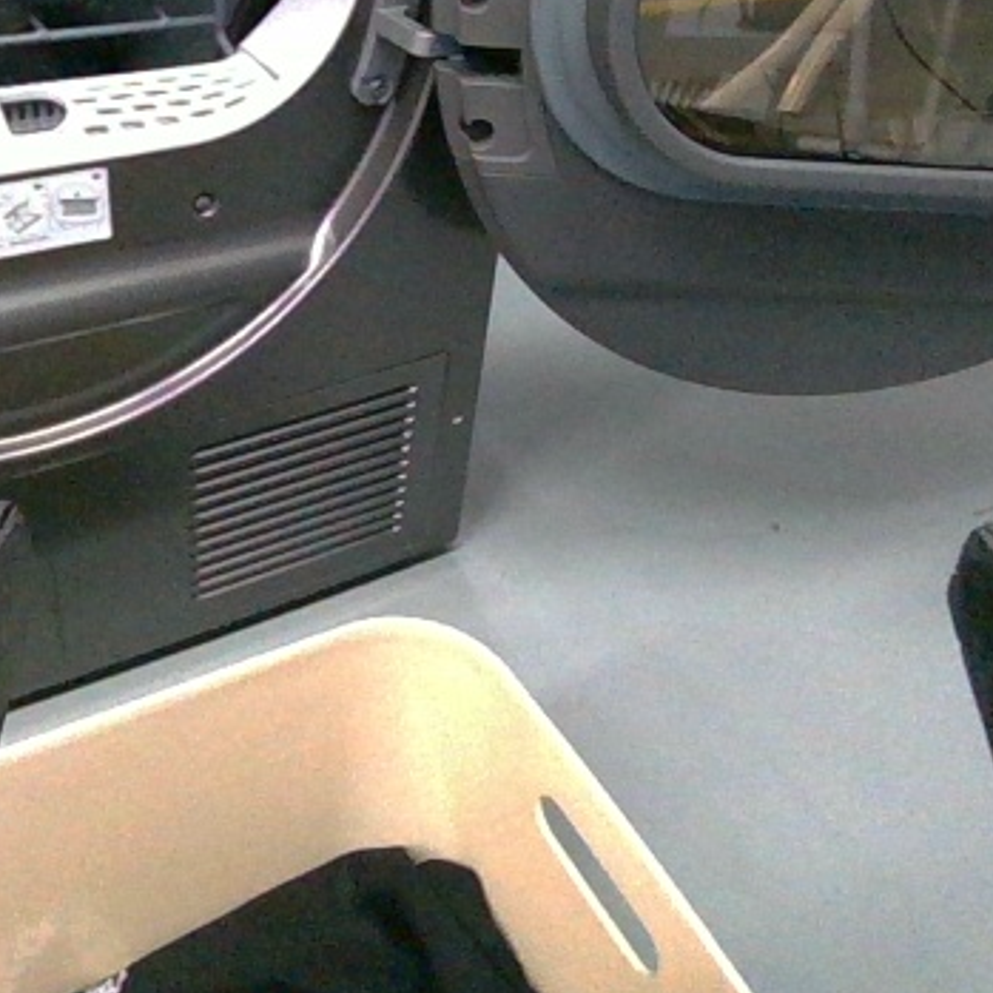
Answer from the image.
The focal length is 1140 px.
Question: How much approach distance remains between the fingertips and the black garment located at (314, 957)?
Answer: 18.6 centimeters forward.

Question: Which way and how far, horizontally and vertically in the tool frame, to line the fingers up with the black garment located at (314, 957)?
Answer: In the end effector's frame, pointing the fingers straight at the black garment located at (314, 957) calls for a shift of 3.4 centimeters left and 36.2 centimeters down.

